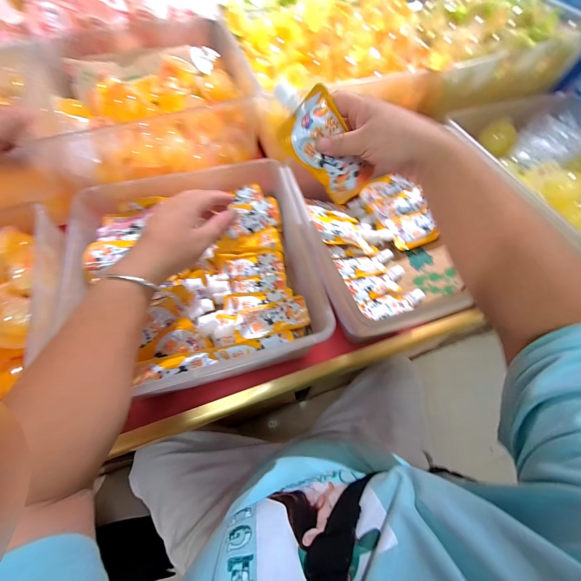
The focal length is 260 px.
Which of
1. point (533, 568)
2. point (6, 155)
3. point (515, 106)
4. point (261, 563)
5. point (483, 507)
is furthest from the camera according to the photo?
point (515, 106)

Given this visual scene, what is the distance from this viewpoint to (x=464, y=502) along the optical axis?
176 mm

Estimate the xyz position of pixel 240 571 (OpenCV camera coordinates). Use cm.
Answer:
(-3.6, 20.0, 18.3)

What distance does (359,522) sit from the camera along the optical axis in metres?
0.202

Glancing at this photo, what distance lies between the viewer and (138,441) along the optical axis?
314mm

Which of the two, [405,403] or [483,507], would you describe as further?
[405,403]

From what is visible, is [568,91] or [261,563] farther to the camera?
[568,91]

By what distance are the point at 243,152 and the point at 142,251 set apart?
0.916ft

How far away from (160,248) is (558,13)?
30.66 inches

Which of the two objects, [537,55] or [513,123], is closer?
[537,55]

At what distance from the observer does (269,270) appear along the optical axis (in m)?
0.406

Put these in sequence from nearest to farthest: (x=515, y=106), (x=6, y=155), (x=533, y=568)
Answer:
(x=533, y=568) → (x=6, y=155) → (x=515, y=106)

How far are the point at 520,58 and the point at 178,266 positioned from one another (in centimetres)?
62.2

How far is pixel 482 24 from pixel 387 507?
0.693 m

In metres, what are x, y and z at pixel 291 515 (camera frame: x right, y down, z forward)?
(0.001, 0.197, 0.224)

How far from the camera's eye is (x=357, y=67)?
0.398 metres

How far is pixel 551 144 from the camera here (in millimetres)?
453

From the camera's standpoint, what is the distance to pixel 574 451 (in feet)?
0.473

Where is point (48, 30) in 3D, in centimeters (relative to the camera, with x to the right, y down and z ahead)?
(-40.0, -43.1, 42.5)

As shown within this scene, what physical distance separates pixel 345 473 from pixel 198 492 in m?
0.321

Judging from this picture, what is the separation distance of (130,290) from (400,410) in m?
0.529

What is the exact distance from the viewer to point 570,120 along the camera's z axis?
46.5cm

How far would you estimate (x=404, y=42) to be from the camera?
41.6 cm
